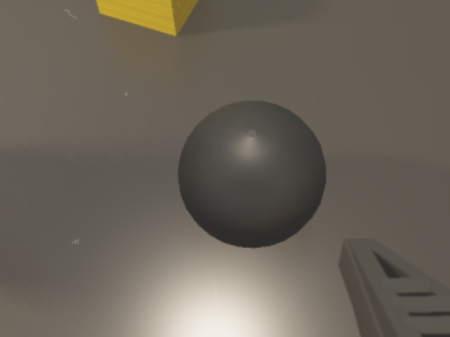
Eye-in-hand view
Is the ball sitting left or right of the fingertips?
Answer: right
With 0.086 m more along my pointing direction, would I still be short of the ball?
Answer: Yes.
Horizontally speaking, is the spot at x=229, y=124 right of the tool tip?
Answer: Yes.
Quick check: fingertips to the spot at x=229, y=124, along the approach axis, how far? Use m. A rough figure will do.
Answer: 0.13
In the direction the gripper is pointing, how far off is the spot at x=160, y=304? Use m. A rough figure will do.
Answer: 0.11
